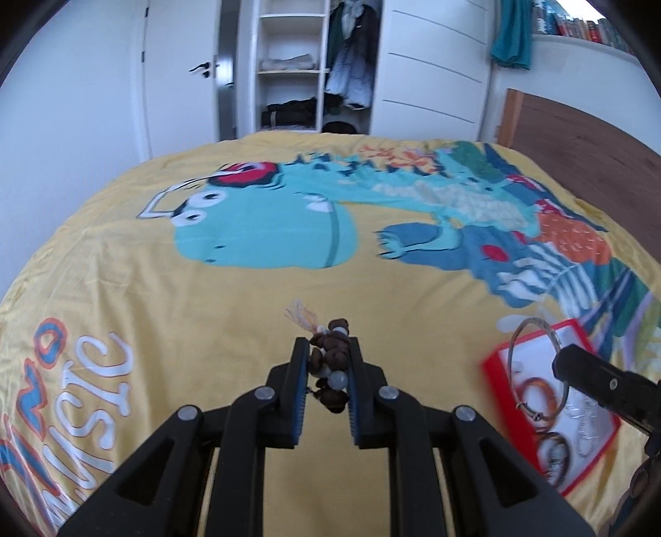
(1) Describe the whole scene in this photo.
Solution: A bedroom is seen from above a bed with a yellow, cartoon-printed cover, where a black gripper holds a bunch of brown beads. To the right, a second dark gripper is at a red-edged white tray holding bangles and other jewellery. Behind the bed are a white door, an open wardrobe with clothes, and some books up on a ledge.
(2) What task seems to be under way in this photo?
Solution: Jewellery is being picked up and sorted using grippers, with a red-edged tray holding some of the pieces.
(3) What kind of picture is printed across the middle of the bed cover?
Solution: A colourful cartoon creature
(4) Tell me the distance from the camera to the yellow bedspread at (206, 298). A rough figure will do. Tell me briefly.
Solution: Roughly 11 in from the viewpoint.
